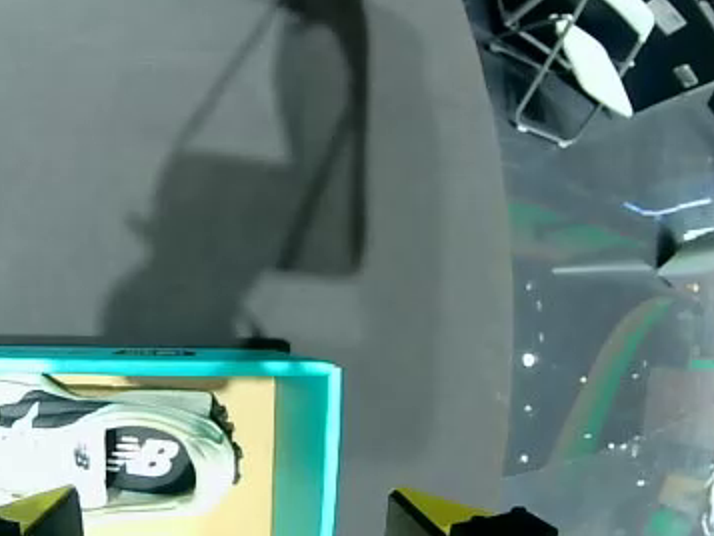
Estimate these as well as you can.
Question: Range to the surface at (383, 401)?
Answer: Roughly 403 mm from the viewpoint.

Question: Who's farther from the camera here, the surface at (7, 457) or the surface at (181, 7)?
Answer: The surface at (181, 7) is deeper.

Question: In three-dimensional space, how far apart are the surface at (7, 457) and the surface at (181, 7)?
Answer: Approximately 467 mm.

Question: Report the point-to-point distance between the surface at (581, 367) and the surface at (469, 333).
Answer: About 1551 mm.

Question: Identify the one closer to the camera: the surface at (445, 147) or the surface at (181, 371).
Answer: The surface at (181, 371) is closer to the camera.

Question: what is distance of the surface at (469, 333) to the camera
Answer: I'd estimate 456 mm.

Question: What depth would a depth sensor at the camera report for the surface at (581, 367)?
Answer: The camera is 1679 mm from the surface at (581, 367).

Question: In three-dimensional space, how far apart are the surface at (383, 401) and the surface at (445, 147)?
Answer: It comes to 292 mm.

